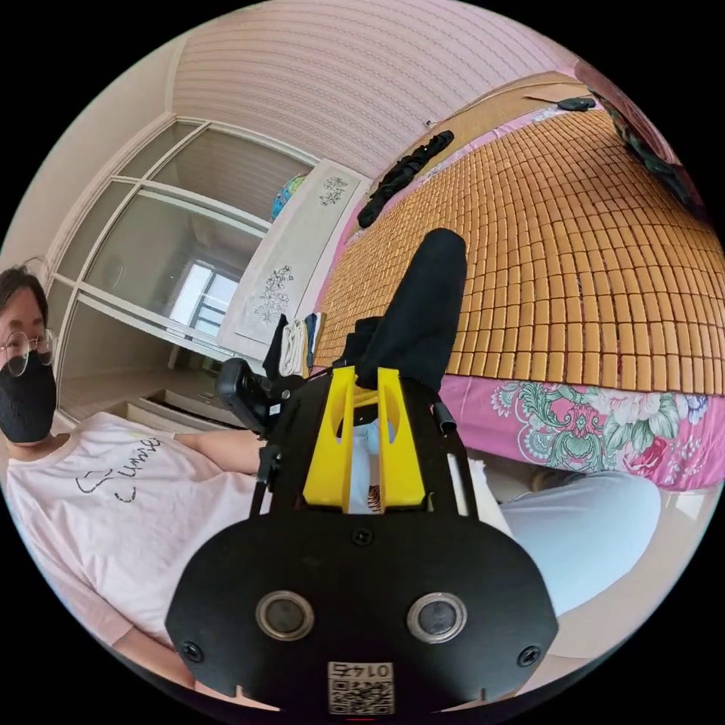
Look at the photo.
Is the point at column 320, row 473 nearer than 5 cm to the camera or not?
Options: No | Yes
No

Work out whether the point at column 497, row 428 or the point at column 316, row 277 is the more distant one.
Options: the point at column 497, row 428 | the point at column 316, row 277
the point at column 316, row 277

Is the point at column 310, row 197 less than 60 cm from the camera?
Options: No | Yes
No

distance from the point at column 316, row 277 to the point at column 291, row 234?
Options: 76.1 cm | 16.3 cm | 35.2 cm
35.2 cm

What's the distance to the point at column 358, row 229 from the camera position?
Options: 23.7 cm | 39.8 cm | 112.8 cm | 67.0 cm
112.8 cm

